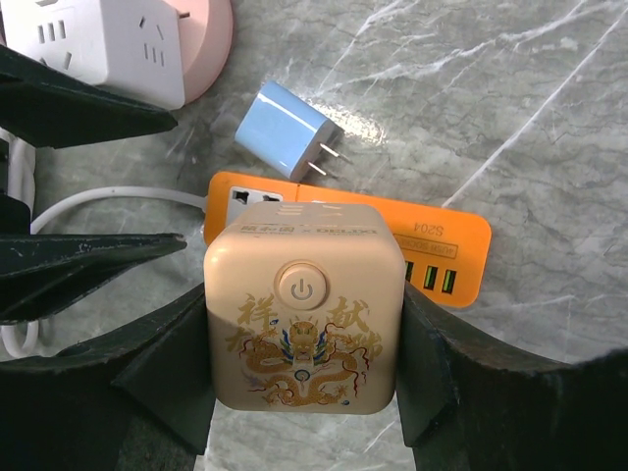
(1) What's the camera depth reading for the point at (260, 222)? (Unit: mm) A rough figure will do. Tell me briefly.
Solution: I'd estimate 119 mm.
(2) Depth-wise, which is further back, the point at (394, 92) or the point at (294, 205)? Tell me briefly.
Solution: The point at (394, 92) sits farther back.
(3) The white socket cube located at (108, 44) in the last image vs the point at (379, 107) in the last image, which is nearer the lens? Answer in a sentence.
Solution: The white socket cube located at (108, 44) in the last image is nearer the lens.
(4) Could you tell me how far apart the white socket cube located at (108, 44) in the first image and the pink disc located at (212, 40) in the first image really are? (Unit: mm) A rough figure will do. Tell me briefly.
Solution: Looks like 69 mm.
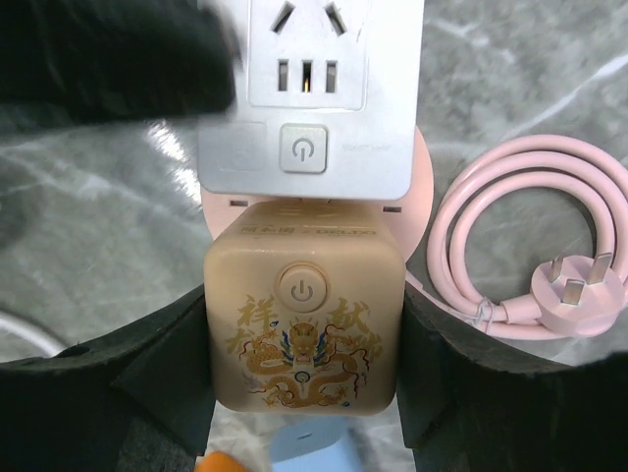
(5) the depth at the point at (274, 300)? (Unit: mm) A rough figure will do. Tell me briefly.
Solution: It's about 104 mm away.
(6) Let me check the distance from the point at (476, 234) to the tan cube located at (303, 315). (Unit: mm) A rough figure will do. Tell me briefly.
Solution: Roughly 125 mm in a straight line.
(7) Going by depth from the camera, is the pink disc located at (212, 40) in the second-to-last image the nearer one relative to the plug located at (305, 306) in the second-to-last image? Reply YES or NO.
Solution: NO
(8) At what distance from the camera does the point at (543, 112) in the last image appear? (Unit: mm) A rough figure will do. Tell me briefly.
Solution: That's 184 mm.
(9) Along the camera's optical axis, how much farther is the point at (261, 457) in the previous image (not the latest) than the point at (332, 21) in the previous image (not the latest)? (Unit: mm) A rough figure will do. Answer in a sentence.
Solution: The point at (261, 457) in the previous image (not the latest) is farther by 42 mm.
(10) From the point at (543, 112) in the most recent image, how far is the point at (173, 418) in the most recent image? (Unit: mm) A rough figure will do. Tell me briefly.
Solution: Roughly 198 mm in a straight line.
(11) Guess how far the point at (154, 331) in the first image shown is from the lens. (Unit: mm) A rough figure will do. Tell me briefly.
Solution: About 89 mm from the camera.
